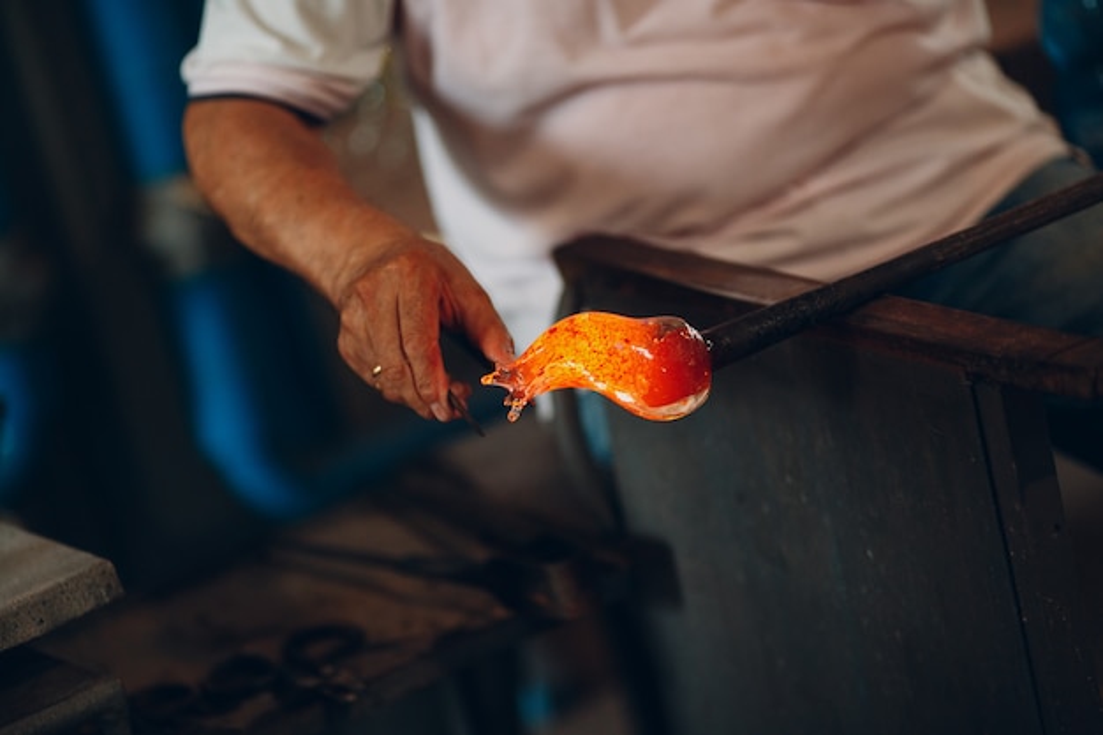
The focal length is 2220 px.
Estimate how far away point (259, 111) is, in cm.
169.3
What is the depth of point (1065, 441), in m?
1.757
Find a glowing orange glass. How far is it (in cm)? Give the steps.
Pixel: (614, 363)
Edges: (483, 376), (710, 365)
Size in pixels = √((710 − 483)² + (376 − 365)²) = 227 px
True size ≈ 14.0 cm
Distance from the camera = focal length × true size ÷ size in pixels = 2220 × 14.0 ÷ 227 = 136.9 cm
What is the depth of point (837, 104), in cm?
173.5
